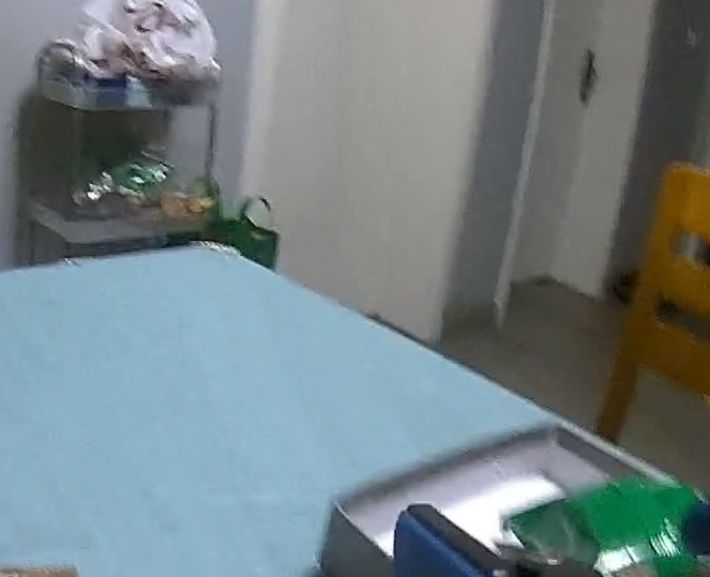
nearest pick (the surface at [46, 28], the surface at [552, 269]): the surface at [46, 28]
the surface at [404, 257] distance from lens: 2.68 m
the surface at [472, 6] depth estimate: 2.36 m
